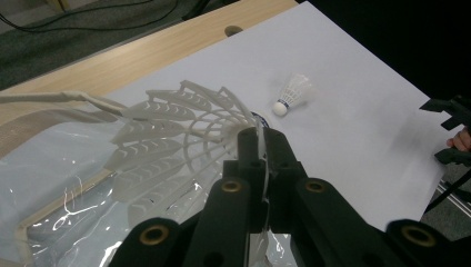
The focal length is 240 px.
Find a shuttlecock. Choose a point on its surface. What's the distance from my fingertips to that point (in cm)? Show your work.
Where the fingertips would meet: pixel (256, 149), depth ≈ 11.4 cm
Shuttlecock: pixel (298, 86), depth ≈ 43.2 cm
Ahead = object depth - fingertip depth = 43.2 - 11.4 = 31.8 cm
Right of the fingertips ≈ 10.2 cm
Down from the fingertips ≈ -9.2 cm
Straight-line distance = √(ahead² + right² + down²) = √(31.8² + 10.2² + (-9.2)²) = 34.6 cm
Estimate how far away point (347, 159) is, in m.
0.437
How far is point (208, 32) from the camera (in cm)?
53.5
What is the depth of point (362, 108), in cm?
50.4
